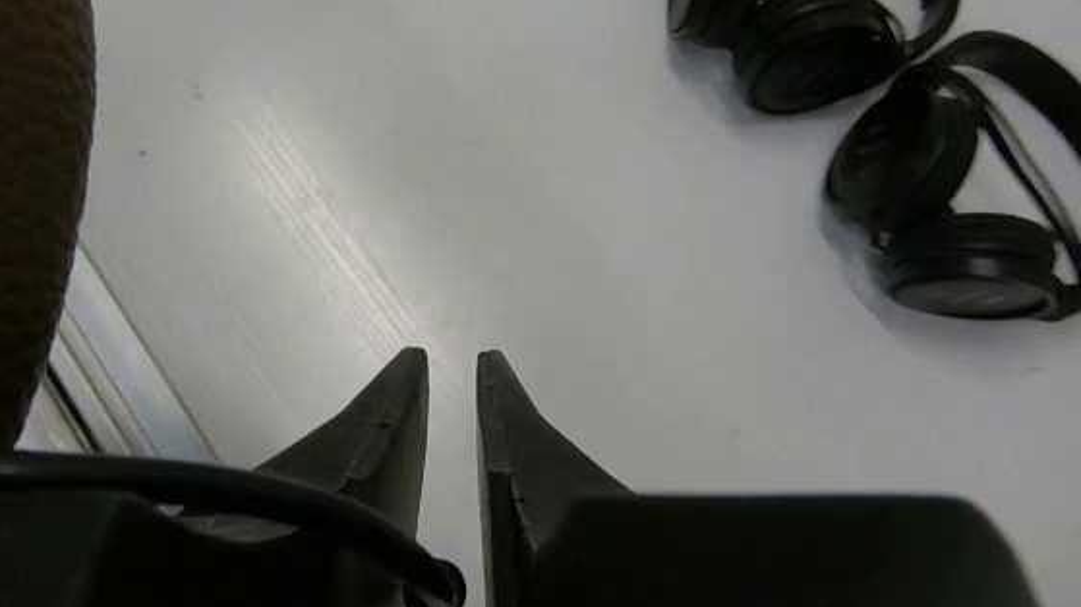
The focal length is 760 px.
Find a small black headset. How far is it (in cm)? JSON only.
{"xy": [971, 265], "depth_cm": 32.2}
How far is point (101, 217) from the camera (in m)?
0.354
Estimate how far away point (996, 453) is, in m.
0.360
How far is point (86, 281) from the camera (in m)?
0.346
